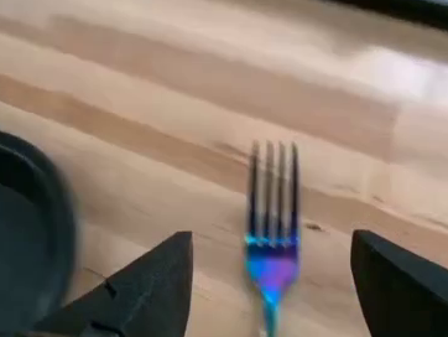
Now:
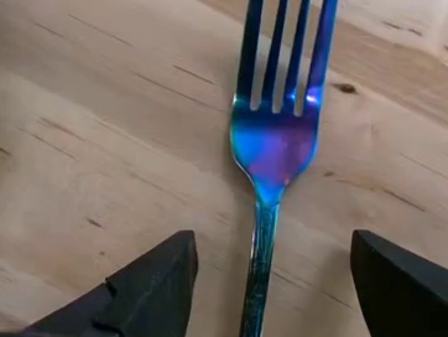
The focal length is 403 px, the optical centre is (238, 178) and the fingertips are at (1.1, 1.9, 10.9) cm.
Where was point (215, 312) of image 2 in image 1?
out of view
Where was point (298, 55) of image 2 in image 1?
[283, 210]
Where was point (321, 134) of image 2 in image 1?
[302, 257]
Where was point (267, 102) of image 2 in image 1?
[267, 239]
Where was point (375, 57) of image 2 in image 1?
[330, 207]
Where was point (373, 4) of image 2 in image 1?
[325, 177]
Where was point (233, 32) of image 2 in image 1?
[242, 201]
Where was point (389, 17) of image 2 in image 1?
[335, 183]
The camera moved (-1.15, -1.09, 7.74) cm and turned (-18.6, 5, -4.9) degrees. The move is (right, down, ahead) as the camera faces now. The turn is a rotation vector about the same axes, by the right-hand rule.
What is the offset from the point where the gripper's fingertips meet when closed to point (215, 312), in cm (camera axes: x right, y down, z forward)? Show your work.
In image 1: out of view, so can't triangulate
Depth ≈ 11.0 cm
Right of the camera = (x - centre x) * depth / focal length = (215 - 238) * 11.0 / 403 = -0.6 cm
Down from the camera = (y - centre y) * depth / focal length = (312 - 178) * 11.0 / 403 = 3.7 cm
Offset = (right, down, depth) - fingertips = (-0.6, 3.7, 11.0) - (1.1, 1.9, 10.9) = (-1.7, 1.8, 0.1) cm
Between the fingers? maybe
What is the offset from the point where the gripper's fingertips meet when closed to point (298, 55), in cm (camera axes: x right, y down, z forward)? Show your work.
In image 1: (283, 210)
Lens distortion: small
Corrected for the turn = (283, 210) rotated by (18.6, -5, 4.9) degrees = (251, 80)
Shift in x = 251 - 298 = -47 px
Pixels from centre = 251 - 238 = 13 px
Depth = (focal length * move right - pixels from centre * move ahead) / shift = (403 * (-1.15) - 13 * 7.74) / (-47) = (-463.45 - 100.62) / (-47) = -564.07 / (-47) = 12.0 cm
Right of the camera = (x - centre x) * depth / focal length = (298 - 238) * 12.0 / 403 = 1.8 cm
Down from the camera = (y - centre y) * depth / focal length = (55 - 178) * 12.0 / 403 = -3.7 cm
Offset = (right, down, depth) - fingertips = (1.8, -3.7, 12.0) - (1.1, 1.9, 10.9) = (0.7, -5.6, 1.1) cm
Between the fingers? no
